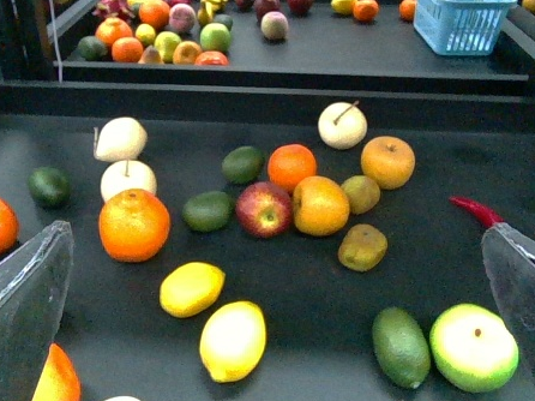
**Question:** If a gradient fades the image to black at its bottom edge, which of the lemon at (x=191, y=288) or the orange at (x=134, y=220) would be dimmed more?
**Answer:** The lemon

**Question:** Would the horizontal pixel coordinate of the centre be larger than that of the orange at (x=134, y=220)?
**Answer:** Yes

